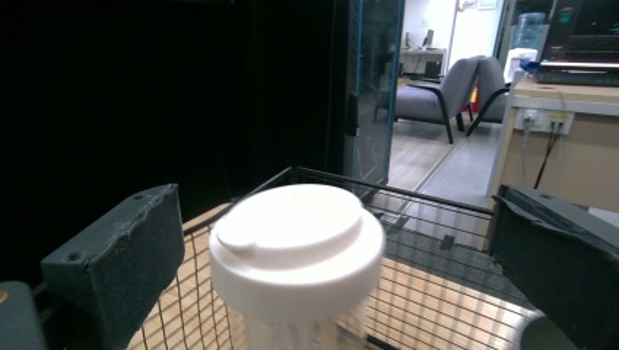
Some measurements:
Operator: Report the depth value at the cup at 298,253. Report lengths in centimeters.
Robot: about 12.8 centimeters
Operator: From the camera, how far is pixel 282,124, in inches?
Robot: about 55.9 inches
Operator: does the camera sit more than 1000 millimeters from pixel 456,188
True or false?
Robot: true
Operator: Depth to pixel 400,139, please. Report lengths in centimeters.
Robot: about 311.1 centimeters
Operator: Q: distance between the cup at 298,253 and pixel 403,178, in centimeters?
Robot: about 222.3 centimeters
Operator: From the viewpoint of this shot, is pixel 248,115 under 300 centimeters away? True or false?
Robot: true
